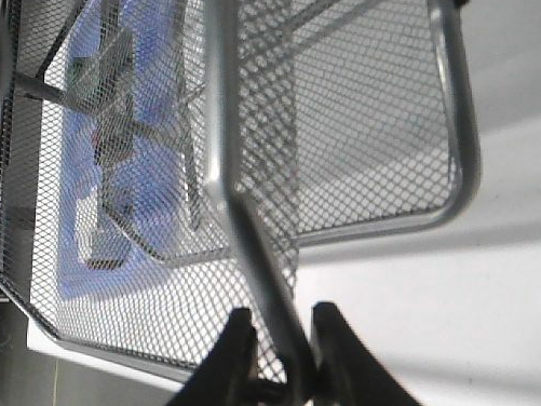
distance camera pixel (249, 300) Around 21.0 cm
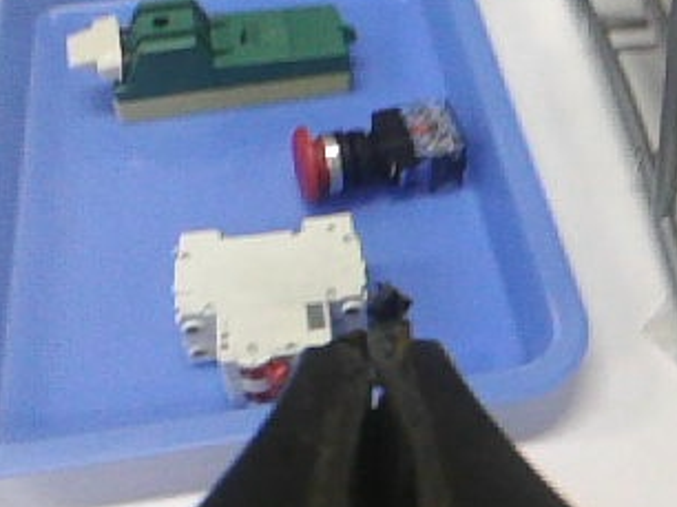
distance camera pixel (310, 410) Around 10.5 cm
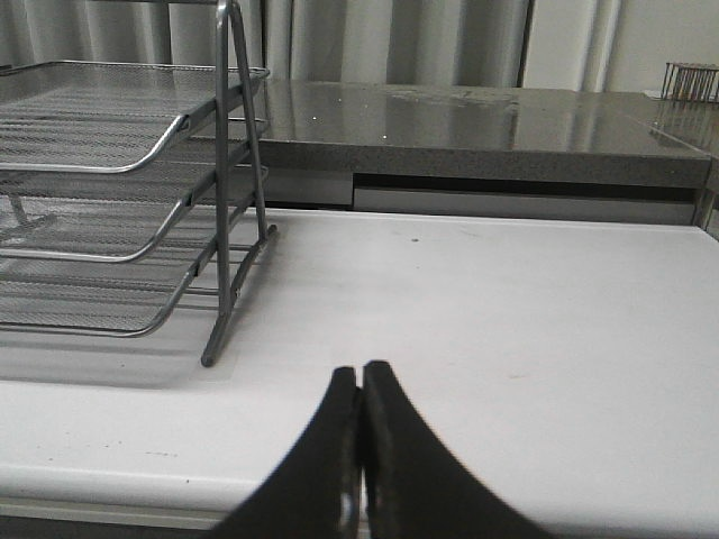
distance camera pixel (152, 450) Around 35.5 cm
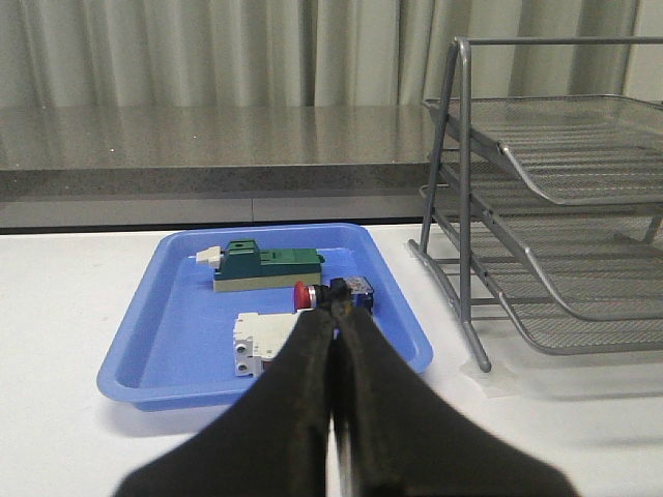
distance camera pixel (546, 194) Around 37.5 cm
